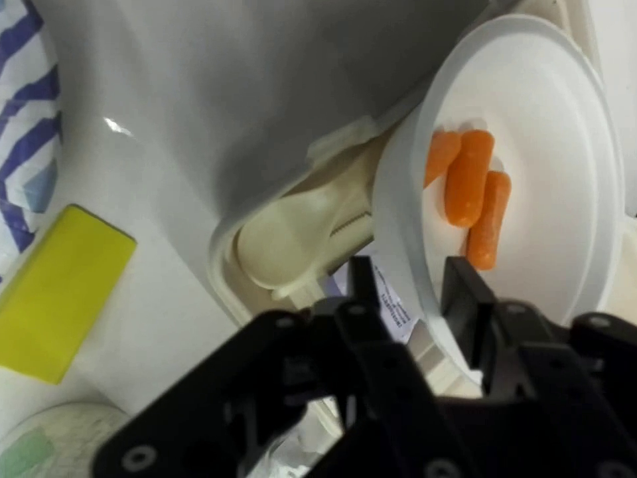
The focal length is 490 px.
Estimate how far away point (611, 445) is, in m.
0.074
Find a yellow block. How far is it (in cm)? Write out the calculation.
Position in the image: (32, 330)
Opposite edges: (10, 368), (96, 217)
Span in pixels = √((96 - 10)² + (368 - 217)²) = 174 px
Actual span ≈ 5.9 cm
Depth = focal length · actual span / span in pixels = 490 · 5.9 / 174 = 16.6 cm
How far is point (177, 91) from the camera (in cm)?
19.2
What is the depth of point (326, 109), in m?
0.227
